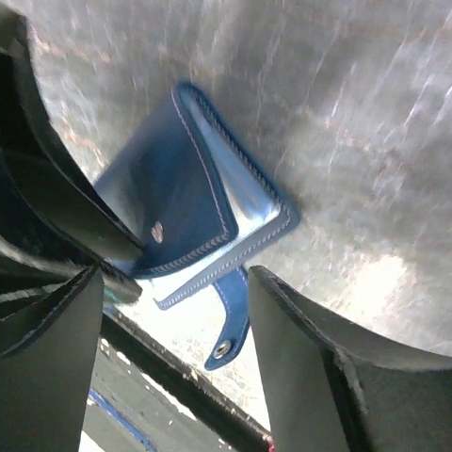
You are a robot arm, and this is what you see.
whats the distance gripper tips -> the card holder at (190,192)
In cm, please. around 4.0 centimetres
